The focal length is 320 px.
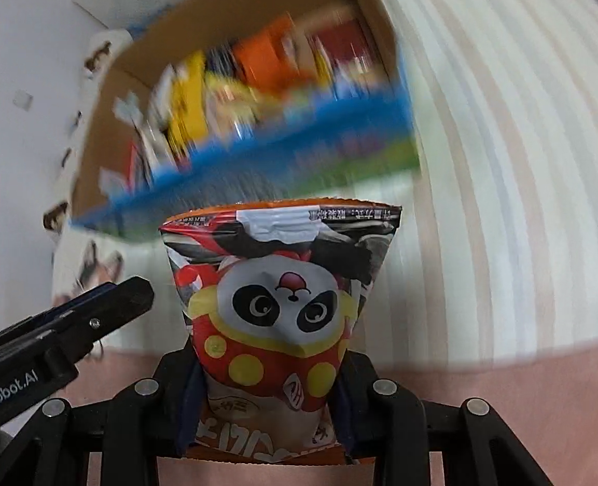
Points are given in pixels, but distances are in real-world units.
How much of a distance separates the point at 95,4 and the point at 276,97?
1.702 metres

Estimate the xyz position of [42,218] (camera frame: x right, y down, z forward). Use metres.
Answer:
(-0.930, -0.093, 0.894)

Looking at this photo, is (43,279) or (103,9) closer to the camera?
(43,279)

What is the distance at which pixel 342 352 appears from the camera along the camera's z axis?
0.272ft

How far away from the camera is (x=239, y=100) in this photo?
264 millimetres

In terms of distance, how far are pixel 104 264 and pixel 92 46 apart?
141.6cm

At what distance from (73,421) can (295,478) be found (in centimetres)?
25.1

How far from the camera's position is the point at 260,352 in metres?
0.079

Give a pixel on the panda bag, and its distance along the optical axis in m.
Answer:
[275,317], 0.077 m

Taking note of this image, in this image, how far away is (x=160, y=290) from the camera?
0.331 m

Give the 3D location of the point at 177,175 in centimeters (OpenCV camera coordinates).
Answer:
(-8.1, -4.6, 20.2)

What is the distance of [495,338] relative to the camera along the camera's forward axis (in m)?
0.181

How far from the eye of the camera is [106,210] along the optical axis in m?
0.248

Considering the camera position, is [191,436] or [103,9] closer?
[191,436]

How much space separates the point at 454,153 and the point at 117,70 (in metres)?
0.423

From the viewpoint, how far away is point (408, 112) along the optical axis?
0.540 ft

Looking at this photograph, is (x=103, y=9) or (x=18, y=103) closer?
(x=18, y=103)

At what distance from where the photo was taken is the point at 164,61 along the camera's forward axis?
354 millimetres
